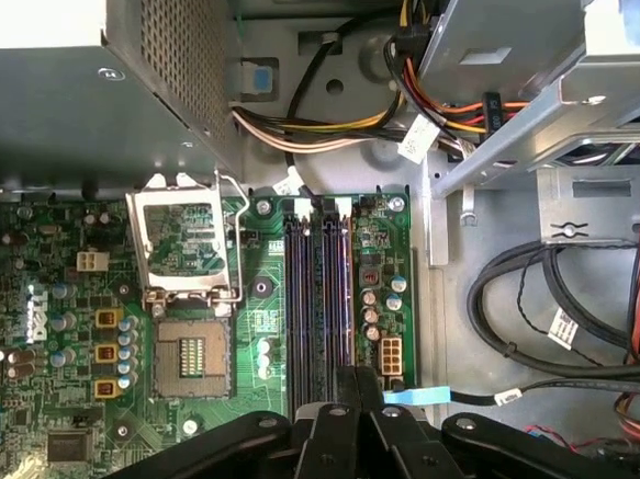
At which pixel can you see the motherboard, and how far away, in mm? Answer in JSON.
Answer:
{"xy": [227, 306], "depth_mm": 231}

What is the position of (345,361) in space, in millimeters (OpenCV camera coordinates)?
(13, 63, 222)

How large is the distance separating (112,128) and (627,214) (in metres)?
0.214

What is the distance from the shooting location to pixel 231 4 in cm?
23.7

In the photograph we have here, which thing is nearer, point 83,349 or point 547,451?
point 547,451

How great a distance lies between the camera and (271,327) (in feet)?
0.760

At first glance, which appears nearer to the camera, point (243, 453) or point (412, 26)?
point (243, 453)

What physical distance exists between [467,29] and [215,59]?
0.108m

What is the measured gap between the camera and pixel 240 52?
0.250 m

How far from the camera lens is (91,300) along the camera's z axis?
232 millimetres

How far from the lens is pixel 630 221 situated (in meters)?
0.188

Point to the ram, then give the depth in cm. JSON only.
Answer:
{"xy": [328, 306], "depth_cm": 22.5}

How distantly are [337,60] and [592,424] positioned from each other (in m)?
0.249

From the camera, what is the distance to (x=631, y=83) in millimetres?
105

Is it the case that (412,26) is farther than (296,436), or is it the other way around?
(412,26)

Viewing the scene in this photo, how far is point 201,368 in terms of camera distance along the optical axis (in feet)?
0.753

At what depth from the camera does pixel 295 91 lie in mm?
249

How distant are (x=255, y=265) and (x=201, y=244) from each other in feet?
0.103

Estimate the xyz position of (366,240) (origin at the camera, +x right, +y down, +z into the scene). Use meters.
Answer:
(0.025, 0.001, 0.233)
